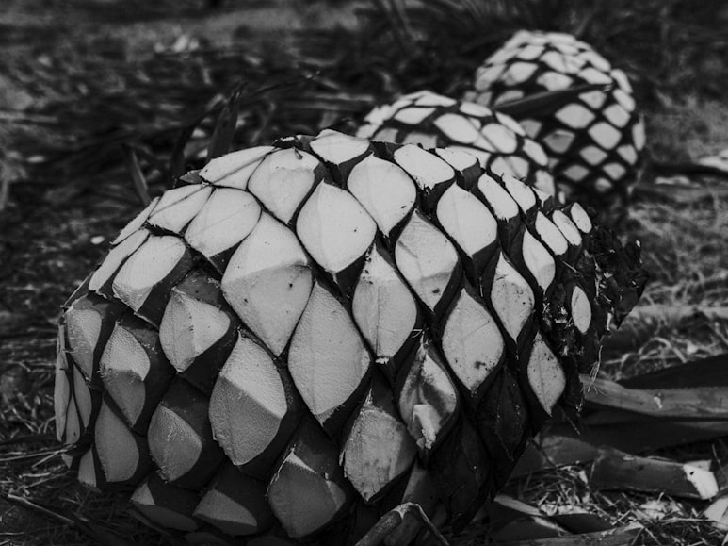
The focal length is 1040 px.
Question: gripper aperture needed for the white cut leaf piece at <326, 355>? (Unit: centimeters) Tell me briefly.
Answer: Just about 7.6cm.

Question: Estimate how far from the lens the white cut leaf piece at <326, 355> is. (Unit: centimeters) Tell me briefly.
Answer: Around 96.9cm.

